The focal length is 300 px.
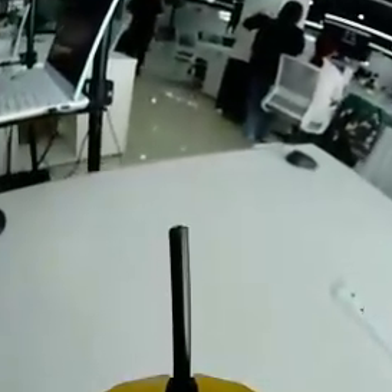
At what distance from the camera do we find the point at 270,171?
78.0 cm

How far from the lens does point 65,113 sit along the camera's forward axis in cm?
48.0

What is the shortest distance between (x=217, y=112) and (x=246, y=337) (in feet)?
11.395

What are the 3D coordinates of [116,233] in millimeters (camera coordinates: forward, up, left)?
(456, -57, 122)

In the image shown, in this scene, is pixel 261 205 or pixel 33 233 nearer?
pixel 33 233

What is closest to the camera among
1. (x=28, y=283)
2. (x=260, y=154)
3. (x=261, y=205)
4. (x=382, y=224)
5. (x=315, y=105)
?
(x=28, y=283)

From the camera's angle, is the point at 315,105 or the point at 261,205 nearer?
the point at 261,205

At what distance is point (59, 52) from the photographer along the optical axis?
0.582m

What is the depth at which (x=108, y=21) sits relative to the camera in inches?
16.70

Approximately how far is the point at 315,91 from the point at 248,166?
1906mm

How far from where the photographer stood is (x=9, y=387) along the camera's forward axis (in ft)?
0.722

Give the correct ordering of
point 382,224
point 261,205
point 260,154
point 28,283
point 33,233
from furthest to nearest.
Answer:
point 260,154, point 382,224, point 261,205, point 33,233, point 28,283

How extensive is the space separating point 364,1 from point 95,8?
570.7cm

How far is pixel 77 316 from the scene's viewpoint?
1.042 ft

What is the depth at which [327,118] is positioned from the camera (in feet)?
8.574

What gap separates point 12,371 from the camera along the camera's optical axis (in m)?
0.236

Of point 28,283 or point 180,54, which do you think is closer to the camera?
point 28,283

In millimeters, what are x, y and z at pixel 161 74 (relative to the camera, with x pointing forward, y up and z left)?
(4397, 1888, 495)

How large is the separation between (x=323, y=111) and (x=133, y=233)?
252.7 centimetres

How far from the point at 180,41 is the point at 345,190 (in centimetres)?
445.7

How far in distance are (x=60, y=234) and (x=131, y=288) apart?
0.472ft

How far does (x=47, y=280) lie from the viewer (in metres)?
0.349

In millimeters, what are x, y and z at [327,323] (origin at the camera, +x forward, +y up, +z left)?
(394, -183, -201)
